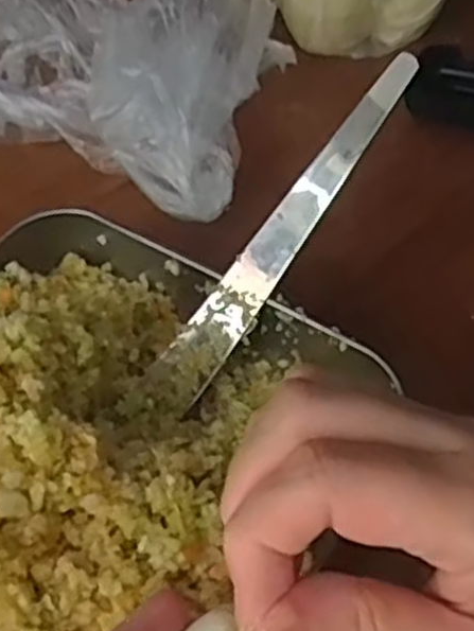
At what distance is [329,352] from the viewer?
1.080ft

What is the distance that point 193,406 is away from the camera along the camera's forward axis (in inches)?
13.76

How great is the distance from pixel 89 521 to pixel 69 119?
0.240 metres

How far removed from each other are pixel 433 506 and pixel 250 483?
4.4 cm

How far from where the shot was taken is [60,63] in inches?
18.77

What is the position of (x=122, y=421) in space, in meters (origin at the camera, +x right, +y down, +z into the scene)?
(-0.044, 0.041, 0.325)

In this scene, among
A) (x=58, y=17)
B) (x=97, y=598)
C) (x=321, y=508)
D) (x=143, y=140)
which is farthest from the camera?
(x=58, y=17)

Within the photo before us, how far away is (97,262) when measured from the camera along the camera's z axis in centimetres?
39.1

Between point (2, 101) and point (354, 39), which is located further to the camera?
point (354, 39)

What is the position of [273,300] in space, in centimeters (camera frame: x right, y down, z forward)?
(1.5, -0.6, 33.7)

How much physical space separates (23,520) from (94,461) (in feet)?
0.094

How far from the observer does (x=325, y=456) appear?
192 millimetres

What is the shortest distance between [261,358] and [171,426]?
1.96 inches

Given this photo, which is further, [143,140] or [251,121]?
[251,121]

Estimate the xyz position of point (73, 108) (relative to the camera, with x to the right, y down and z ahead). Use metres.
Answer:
(-0.086, -0.110, 0.439)

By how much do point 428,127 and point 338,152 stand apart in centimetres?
16.0

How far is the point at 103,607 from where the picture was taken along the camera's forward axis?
26.1cm

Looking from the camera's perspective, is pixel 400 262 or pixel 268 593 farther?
pixel 400 262

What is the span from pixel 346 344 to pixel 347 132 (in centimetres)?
8.3

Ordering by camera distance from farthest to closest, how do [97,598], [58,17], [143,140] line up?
[58,17], [143,140], [97,598]

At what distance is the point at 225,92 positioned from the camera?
0.418 m

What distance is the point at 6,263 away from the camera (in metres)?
0.367

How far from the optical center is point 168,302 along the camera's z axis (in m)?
0.376
